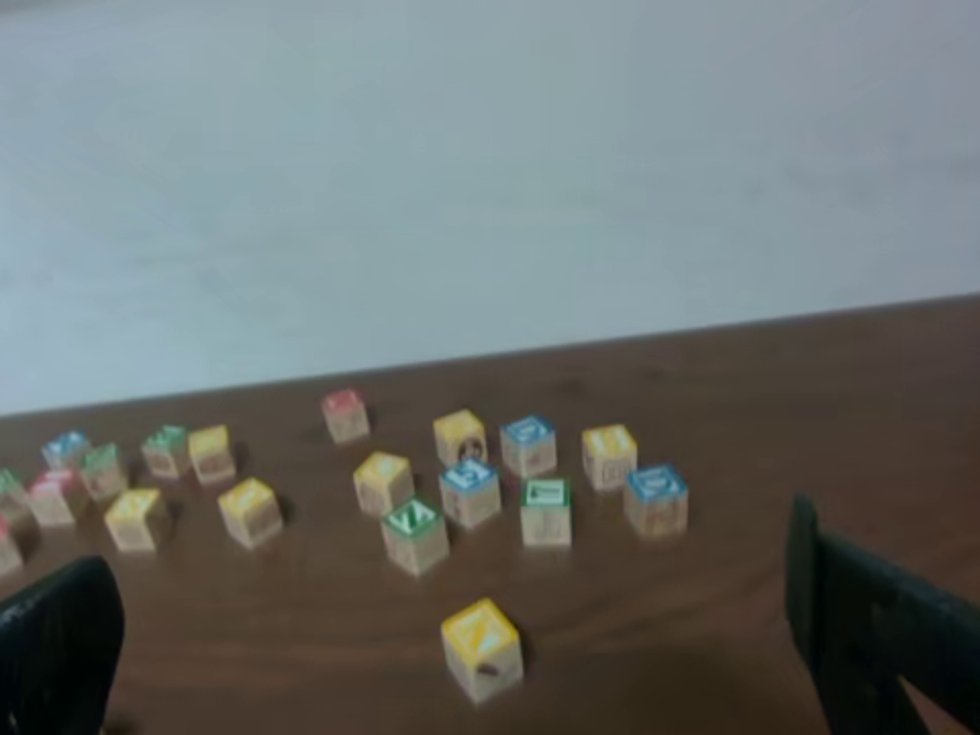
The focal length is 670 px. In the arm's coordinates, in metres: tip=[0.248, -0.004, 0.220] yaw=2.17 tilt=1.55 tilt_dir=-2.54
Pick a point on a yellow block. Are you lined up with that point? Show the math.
Yellow block: pixel (478, 631)
Spot straight below the gripper: below the image
Gap right in the image ≈ -0.008 m
Gap up in the image ≈ 0.176 m
Image right, in the arm's axes = (cos(yaw), sin(yaw)) = (cos(2.17), sin(2.17)) = (-0.564, 0.826)
Image up, in the arm's axes = (-sin(yaw), cos(yaw)) = (-0.826, -0.564)
Move = gap right * image right + gap up * image up = -0.008 * (-0.564, 0.826) + 0.176 * (-0.826, -0.564) = (-0.141, -0.106) m
Goal = tip + move = (0.248, -0.004) + (-0.141, -0.106) = (0.107, -0.110) m
Distance to move = sqrt((-0.141)^2 + (-0.106)^2) = 0.176 m
Lined up (within 0.02 m)? 0.176 >= 0.02, so no
